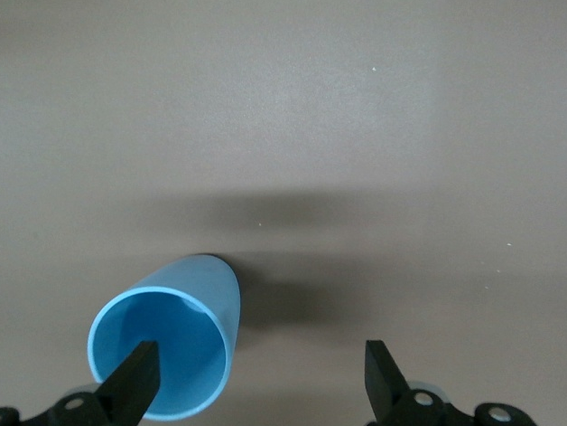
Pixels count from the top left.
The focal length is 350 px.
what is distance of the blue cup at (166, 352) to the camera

It's about 23.8 centimetres away.

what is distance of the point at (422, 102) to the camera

It's about 25.3 centimetres away.

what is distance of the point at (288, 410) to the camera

It's about 30.8 centimetres away.

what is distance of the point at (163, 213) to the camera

It's about 27.4 centimetres away.

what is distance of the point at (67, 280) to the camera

It's about 28.7 centimetres away.

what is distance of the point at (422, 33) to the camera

It's about 24.4 centimetres away.

